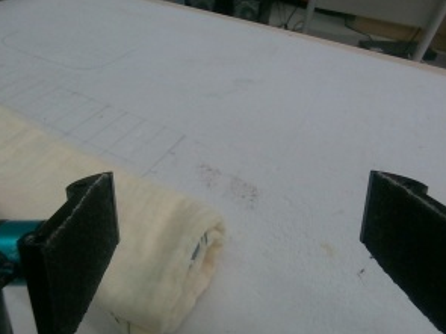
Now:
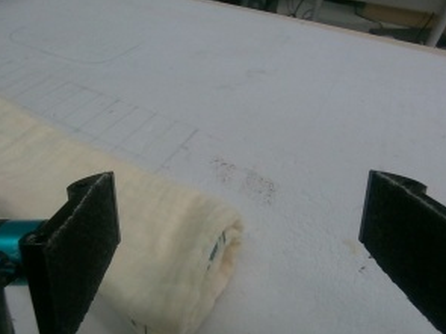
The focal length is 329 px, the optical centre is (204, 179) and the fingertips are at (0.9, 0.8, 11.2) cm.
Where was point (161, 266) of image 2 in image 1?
[146, 265]
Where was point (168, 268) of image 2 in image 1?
[152, 267]
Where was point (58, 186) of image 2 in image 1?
[46, 189]
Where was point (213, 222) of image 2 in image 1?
[196, 224]
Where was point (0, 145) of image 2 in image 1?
out of view
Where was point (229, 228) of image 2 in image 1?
[211, 230]
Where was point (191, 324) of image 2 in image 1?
[172, 321]
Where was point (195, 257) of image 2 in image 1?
[178, 257]
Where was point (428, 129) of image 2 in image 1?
[406, 139]
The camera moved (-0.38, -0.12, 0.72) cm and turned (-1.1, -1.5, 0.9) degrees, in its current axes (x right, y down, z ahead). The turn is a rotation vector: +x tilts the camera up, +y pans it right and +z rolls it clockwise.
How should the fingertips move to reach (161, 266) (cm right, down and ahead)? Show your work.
Same point in image 1: (146, 265)
Lens distortion: small
With the camera's turn undone = (146, 265) rotated by (1.1, 1.5, -0.9) degrees = (156, 259)
Disparity in y = 259 - 266 = -7 px, too small to triangulate
Estimated depth ≈ 14.5 cm
Right of the camera = (x - centre x) * depth / focal length = (161 - 204) * 14.5 / 329 = -1.9 cm
Down from the camera = (y - centre y) * depth / focal length = (266 - 179) * 14.5 / 329 = 3.8 cm
From the fingertips = (right, down, depth) - fingertips = (-1.9, 3.8, 14.5) - (0.9, 0.8, 11.2) = (-2.8, 3.0, 3.3) cm
Between the fingers? no
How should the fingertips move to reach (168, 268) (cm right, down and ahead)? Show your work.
Same point in image 1: (152, 267)
Lens distortion: small
With the camera's turn undone = (152, 267) rotated by (1.1, 1.5, -0.9) degrees = (162, 261)
Disparity in y = 261 - 268 = -7 px, too small to triangulate
Estimated depth ≈ 14.3 cm
Right of the camera = (x - centre x) * depth / focal length = (168 - 204) * 14.3 / 329 = -1.6 cm
Down from the camera = (y - centre y) * depth / focal length = (268 - 179) * 14.3 / 329 = 3.9 cm
From the fingertips = (right, down, depth) - fingertips = (-1.6, 3.9, 14.3) - (0.9, 0.8, 11.2) = (-2.5, 3.1, 3.1) cm
Between the fingers? no
